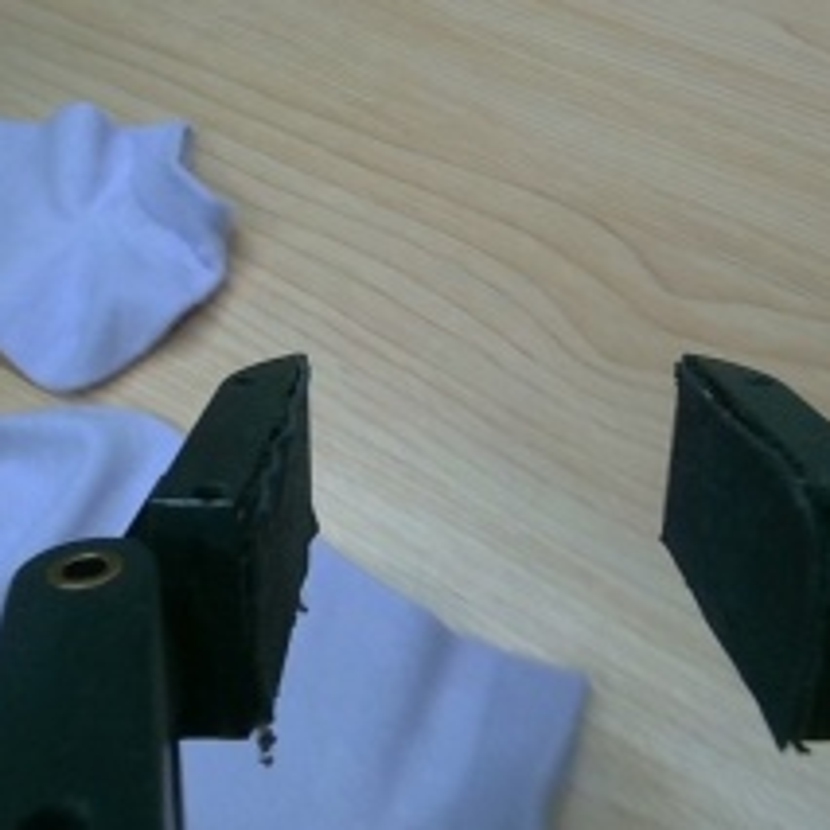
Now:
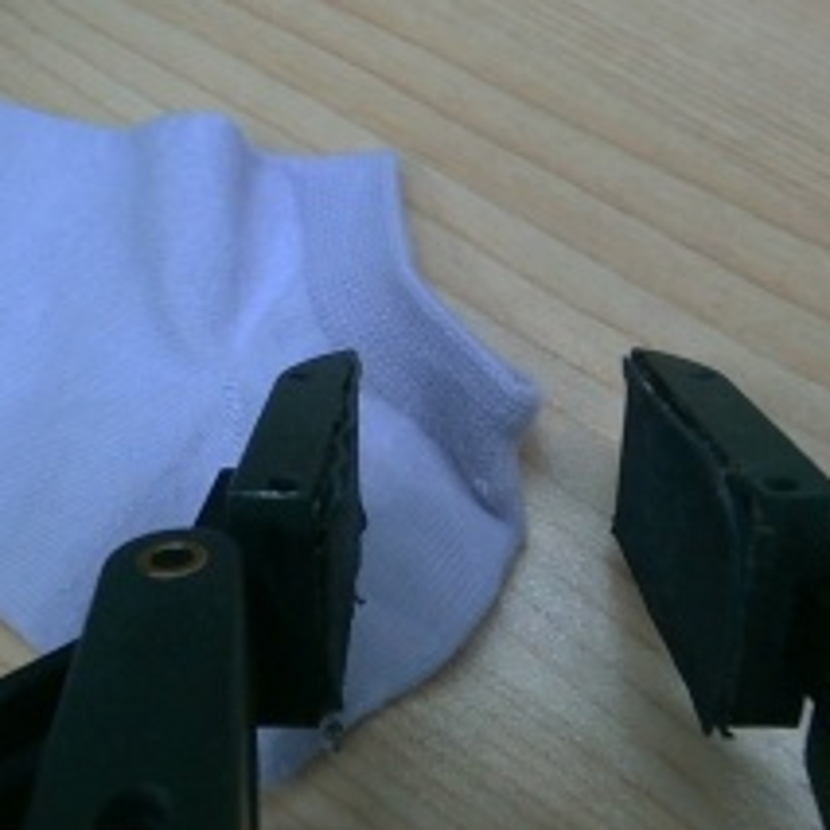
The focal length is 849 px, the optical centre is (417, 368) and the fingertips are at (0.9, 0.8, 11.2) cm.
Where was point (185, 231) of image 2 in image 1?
[67, 160]
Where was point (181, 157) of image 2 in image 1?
[67, 128]
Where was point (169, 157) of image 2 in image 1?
[61, 129]
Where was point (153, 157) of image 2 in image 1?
[54, 132]
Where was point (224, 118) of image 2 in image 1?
[92, 107]
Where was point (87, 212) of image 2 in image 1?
[22, 163]
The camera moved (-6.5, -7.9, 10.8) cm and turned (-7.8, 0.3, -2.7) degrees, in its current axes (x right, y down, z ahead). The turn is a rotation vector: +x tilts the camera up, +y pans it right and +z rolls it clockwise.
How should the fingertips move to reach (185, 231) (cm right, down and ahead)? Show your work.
In image 1: (67, 160)
Lens distortion: small
Corrected for the turn = (67, 160) rotated by (7.8, -0.3, 2.7) degrees = (59, 14)
Disparity in y = 14 - 231 = -217 px
Pixels from centre = 14 - 368 = -354 px
Depth = (focal length · move down - pixels from centre · move ahead) / disparity = (849 · (-7.9) - (-354) · 10.8) / (-217) = (-6707.1 - (-3823.2)) / (-217) = -2883.9 / (-217) = 13.3 cm
Right of the camera = (x - centre x) · depth / focal length = (185 - 417) · 13.3 / 849 = -3.6 cm
Down from the camera = (y - centre y) · depth / focal length = (231 - 368) · 13.3 / 849 = -2.1 cm
Offset = (right, down, depth) - fingertips = (-3.6, -2.1, 13.3) - (0.9, 0.8, 11.2) = (-4.5, -2.9, 2.1) cm
Would closing now pinch that exact spot? no
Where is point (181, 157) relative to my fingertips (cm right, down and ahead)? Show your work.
In image 1: (67, 128)
Lens distortion: small
Corrected for the turn = (67, 128) rotated by (7.8, -0.3, 2.7) degrees = (59, -21)
Disparity in y = -21 - 157 = -178 px
Pixels from centre = -21 - 368 = -389 px
Depth = (focal length · move down - pixels from centre · move ahead) / disparity = (849 · (-7.9) - (-389) · 10.8) / (-178) = (-6707.1 - (-4201.2)) / (-178) = -2505.9 / (-178) = 14.1 cm
Right of the camera = (x - centre x) · depth / focal length = (181 - 417) · 14.1 / 849 = -3.9 cm
Down from the camera = (y - centre y) · depth / focal length = (157 - 368) · 14.1 / 849 = -3.5 cm
Offset = (right, down, depth) - fingertips = (-3.9, -3.5, 14.1) - (0.9, 0.8, 11.2) = (-4.8, -4.3, 2.9) cm
Would closing now pinch that exact spot? no
